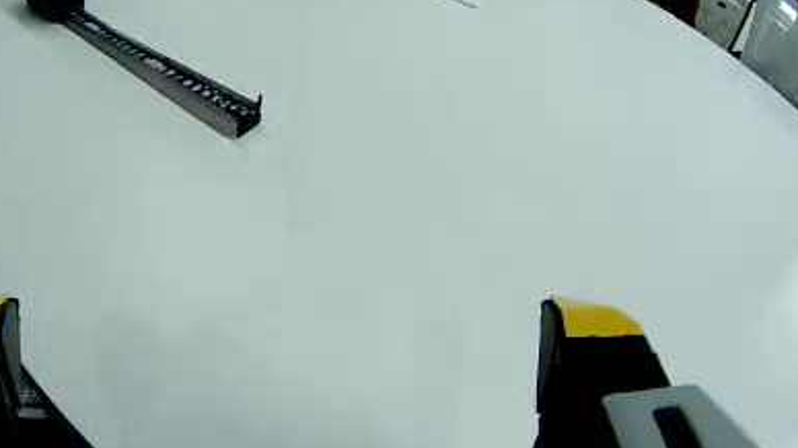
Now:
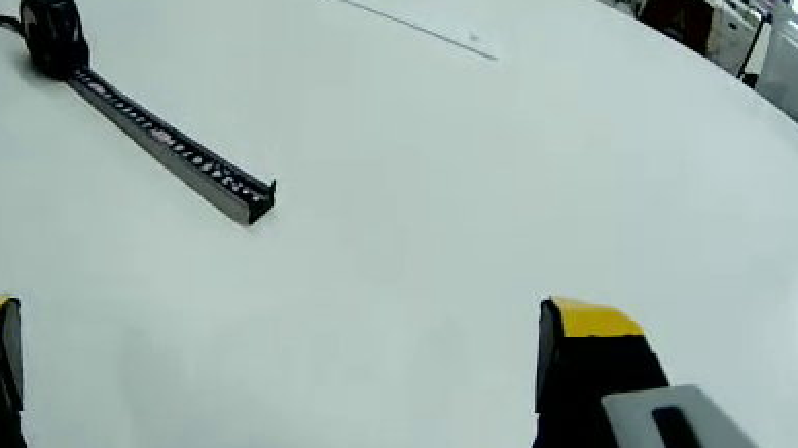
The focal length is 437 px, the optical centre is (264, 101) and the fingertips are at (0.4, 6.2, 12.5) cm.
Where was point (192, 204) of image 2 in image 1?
[182, 126]
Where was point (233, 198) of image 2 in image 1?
[221, 113]
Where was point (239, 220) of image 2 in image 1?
[227, 134]
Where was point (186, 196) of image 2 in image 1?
[176, 118]
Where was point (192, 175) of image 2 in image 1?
[182, 96]
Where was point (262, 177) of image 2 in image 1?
[249, 94]
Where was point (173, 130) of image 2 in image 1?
[165, 58]
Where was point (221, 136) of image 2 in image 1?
[210, 68]
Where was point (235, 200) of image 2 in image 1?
[223, 115]
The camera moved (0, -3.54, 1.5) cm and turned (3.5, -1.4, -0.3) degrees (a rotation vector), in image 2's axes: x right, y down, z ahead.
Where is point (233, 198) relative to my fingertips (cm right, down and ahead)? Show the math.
Match in image 1: (221, 113)
Lens distortion: small
Without the rotation = (221, 113) rotated by (-3.5, 1.4, 0.3) degrees = (231, 140)
Parallax in y = 140 - 198 = -58 px
Pixels from centre = 140 - 101 = 39 px
Depth = (focal length × move down - pixels from centre × move ahead) / parallax = (437 × (-3.54) - 39 × 1.5) / (-58) = (-1546.98 - 58.5) / (-58) = -1605.48 / (-58) = 27.7 cm
Right of the camera = (x - centre x) × depth / focal length = (233 - 264) × 27.7 / 437 = -2.0 cm
Down from the camera = (y - centre y) × depth / focal length = (198 - 101) × 27.7 / 437 = 6.1 cm
From the fingertips = (right, down, depth) - fingertips = (-2.0, 6.1, 27.7) - (0.4, 6.2, 12.5) = (-2.4, -0.1, 15.2) cm
Would the fingertips close on that exact spot? no
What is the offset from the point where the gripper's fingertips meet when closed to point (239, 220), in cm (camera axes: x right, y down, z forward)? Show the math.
Match in image 1: (227, 134)
Lens distortion: small
Without the rotation = (227, 134) rotated by (-3.5, 1.4, 0.3) degrees = (237, 161)
Parallax in y = 161 - 220 = -59 px
Pixels from centre = 161 - 101 = 60 px
Depth = (focal length × move down - pixels from centre × move ahead) / parallax = (437 × (-3.54) - 60 × 1.5) / (-59) = (-1546.98 - 90) / (-59) = -1636.98 / (-59) = 27.7 cm
Right of the camera ≈ -1.6 cm
Down from the camera ≈ 7.8 cm
From the fingertips = (right, down, depth) - fingertips = (-1.6, 7.8, 27.7) - (0.4, 6.2, 12.5) = (-2.0, 1.6, 15.2) cm
Would the fingertips close on that exact spot? no
